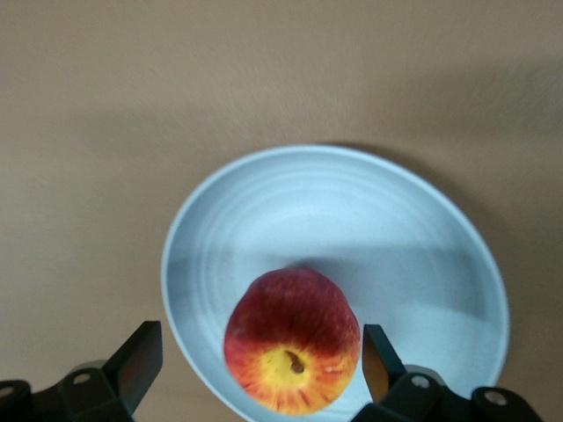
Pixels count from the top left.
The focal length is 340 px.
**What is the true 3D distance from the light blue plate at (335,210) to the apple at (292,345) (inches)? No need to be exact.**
about 3 inches

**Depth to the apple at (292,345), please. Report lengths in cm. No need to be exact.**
about 16 centimetres

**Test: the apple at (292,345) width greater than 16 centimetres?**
nope

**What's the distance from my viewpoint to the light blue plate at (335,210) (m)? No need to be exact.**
about 0.20 metres

